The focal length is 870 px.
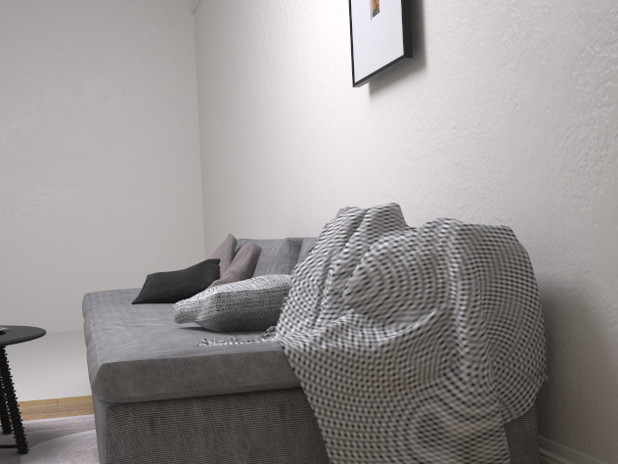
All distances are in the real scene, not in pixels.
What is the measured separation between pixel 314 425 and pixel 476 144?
3.48 ft

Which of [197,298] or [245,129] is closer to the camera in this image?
[197,298]

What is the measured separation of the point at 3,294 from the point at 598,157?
669 cm

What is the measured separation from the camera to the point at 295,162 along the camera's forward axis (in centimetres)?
475

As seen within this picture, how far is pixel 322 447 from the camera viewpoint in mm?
2039

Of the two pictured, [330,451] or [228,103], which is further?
[228,103]

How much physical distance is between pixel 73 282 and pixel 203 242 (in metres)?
1.25

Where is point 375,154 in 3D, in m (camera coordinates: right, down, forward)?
(0.27, -0.31, 3.51)

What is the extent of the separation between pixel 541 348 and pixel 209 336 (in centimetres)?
100

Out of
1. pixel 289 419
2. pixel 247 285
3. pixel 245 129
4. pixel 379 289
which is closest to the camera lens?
pixel 289 419

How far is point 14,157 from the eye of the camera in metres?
7.78

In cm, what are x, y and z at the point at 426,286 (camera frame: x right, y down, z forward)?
(29, 13, 213)

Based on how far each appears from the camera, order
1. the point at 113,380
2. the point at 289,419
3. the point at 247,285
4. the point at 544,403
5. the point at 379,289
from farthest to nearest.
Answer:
the point at 247,285 → the point at 544,403 → the point at 379,289 → the point at 289,419 → the point at 113,380

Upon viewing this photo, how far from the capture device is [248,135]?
5.95 m

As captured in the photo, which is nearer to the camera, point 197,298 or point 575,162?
point 575,162

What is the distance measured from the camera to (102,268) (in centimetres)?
796

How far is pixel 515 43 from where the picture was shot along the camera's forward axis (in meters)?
2.38

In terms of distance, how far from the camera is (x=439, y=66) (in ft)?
9.42

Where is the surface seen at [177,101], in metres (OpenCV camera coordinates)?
(-1.25, -1.23, 8.17)

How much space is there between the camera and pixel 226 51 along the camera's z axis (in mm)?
6640

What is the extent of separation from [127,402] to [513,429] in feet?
3.12

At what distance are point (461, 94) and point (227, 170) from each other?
14.0ft

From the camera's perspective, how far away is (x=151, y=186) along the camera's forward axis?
8088 millimetres
